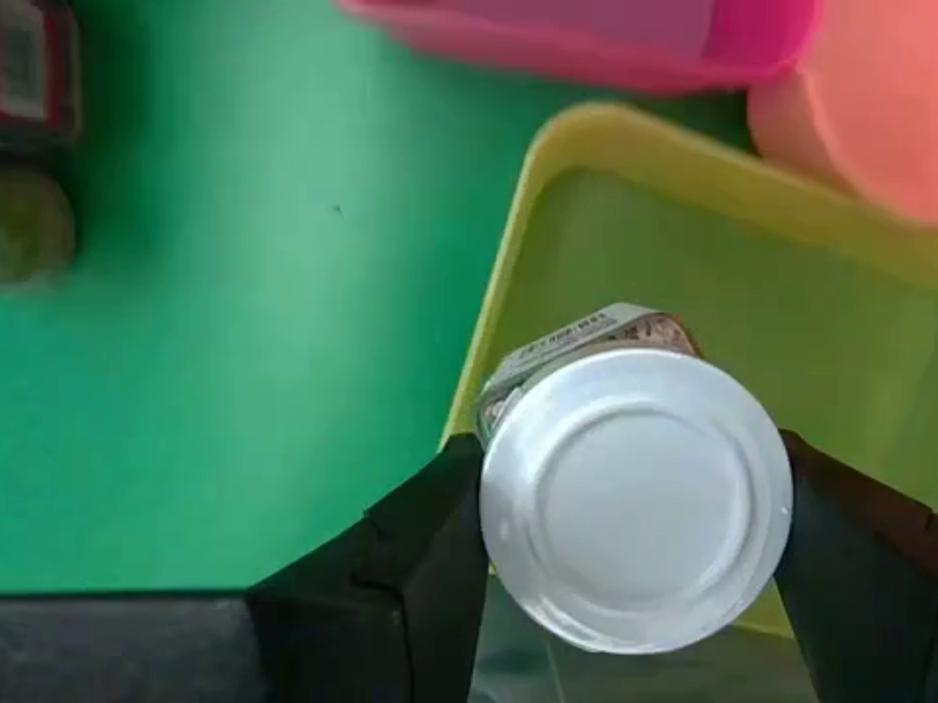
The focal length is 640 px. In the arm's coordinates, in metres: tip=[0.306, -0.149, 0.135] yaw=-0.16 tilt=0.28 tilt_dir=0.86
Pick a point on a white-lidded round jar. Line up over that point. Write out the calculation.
White-lidded round jar: at (632, 496)
Going straight down, the gripper lands at: (623, 467)
Offset right in the image ≈ -0.003 m
Offset up in the image ≈ 0.001 m
Image right, in the arm's axes = (cos(yaw), sin(yaw)) = (cos(-0.16), sin(-0.16)) = (0.987, -0.159)
Image up, in the arm's axes = (-sin(yaw), cos(yaw)) = (0.159, 0.987)
Move = offset right × image right + offset up × image up = -0.003 × (0.987, -0.159) + 0.001 × (0.159, 0.987) = (-0.003, 0.001) m
Goal = tip + move = (0.306, -0.149) + (-0.003, 0.001) = (0.303, -0.148) m
Distance to move = √((-0.003)² + 0.001²) = 0.003 m
Lined up to begin with (within 0.02 m)? 0.003 < 0.02, so yes
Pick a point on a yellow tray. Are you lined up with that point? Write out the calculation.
Yellow tray: at (852, 334)
Going straight down, the gripper lands at: (623, 467)
Offset right in the image ≈ 0.121 m
Offset up in the image ≈ 0.012 m
Image right, in the arm's axes = (cos(yaw), sin(yaw)) = (cos(-0.16), sin(-0.16)) = (0.987, -0.159)
Image up, in the arm's axes = (-sin(yaw), cos(yaw)) = (0.159, 0.987)
Move = offset right × image right + offset up × image up = 0.121 × (0.987, -0.159) + 0.012 × (0.159, 0.987) = (0.121, -0.007) m
Goal = tip + move = (0.306, -0.149) + (0.121, -0.007) = (0.427, -0.156) m
Distance to move = √(0.121² + (-0.007)²) = 0.121 m
Lined up (within 0.02 m)? 0.121 ≥ 0.02, so no
